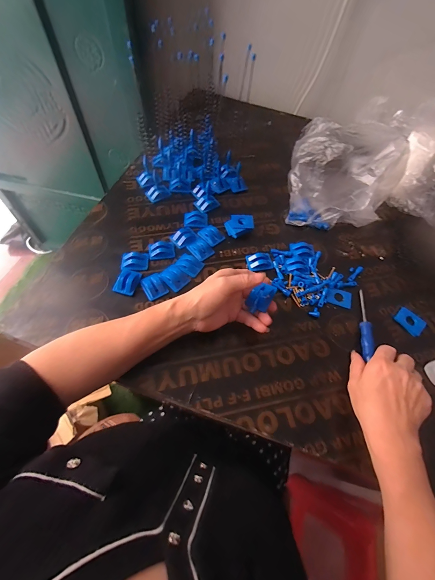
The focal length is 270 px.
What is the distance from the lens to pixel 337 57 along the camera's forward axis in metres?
0.644

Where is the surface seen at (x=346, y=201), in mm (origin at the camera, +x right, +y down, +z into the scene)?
(239, -165, 496)

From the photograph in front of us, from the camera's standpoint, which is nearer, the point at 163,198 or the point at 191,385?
the point at 191,385

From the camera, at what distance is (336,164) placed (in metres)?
0.461

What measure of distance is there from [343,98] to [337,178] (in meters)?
0.380

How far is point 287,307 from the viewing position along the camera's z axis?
44.6 centimetres

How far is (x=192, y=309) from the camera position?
349 millimetres

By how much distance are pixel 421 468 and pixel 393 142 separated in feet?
1.521

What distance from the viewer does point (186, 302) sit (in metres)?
0.350

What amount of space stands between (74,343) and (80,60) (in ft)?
2.392

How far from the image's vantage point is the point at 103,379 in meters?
0.347

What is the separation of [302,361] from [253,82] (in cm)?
72.5

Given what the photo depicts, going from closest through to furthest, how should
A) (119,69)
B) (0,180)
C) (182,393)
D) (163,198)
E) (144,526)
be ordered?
(144,526)
(182,393)
(163,198)
(119,69)
(0,180)

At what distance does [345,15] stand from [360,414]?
79.9 centimetres

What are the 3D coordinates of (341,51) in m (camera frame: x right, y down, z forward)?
(0.294, -0.567, 0.634)

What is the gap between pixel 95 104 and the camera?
74.4cm

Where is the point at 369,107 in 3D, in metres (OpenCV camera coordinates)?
(0.386, -0.464, 0.677)

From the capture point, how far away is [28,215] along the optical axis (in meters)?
1.286

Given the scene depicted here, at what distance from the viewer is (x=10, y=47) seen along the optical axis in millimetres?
666

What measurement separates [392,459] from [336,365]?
13.2cm

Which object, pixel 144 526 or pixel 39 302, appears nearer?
pixel 144 526

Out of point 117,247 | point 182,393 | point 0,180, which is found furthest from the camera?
point 0,180

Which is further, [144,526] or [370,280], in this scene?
[370,280]
